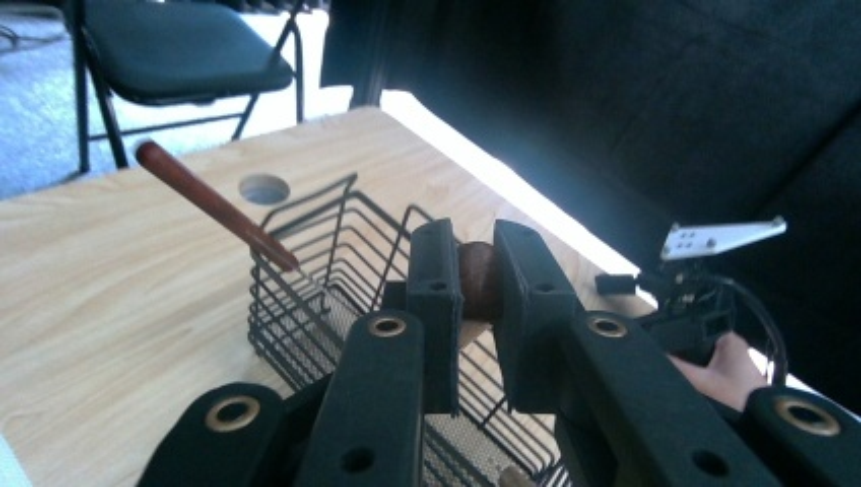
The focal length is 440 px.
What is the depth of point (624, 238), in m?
1.310
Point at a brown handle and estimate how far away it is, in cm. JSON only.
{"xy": [159, 163], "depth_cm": 17.9}
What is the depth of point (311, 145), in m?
0.526
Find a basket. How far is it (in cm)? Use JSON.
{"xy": [480, 433], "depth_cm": 33.0}
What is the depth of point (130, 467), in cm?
25.4
